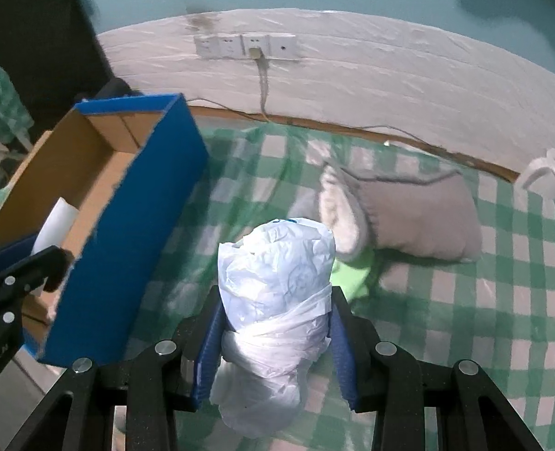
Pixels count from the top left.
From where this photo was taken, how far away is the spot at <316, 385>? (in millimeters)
233 millimeters

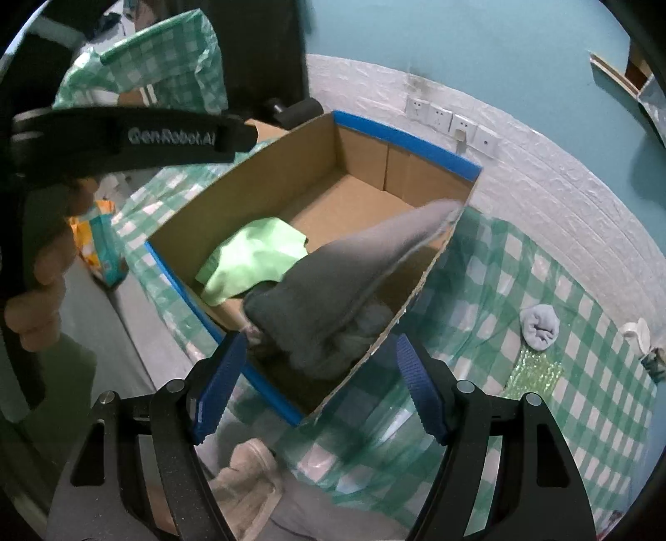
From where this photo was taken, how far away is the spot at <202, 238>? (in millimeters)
278 millimeters

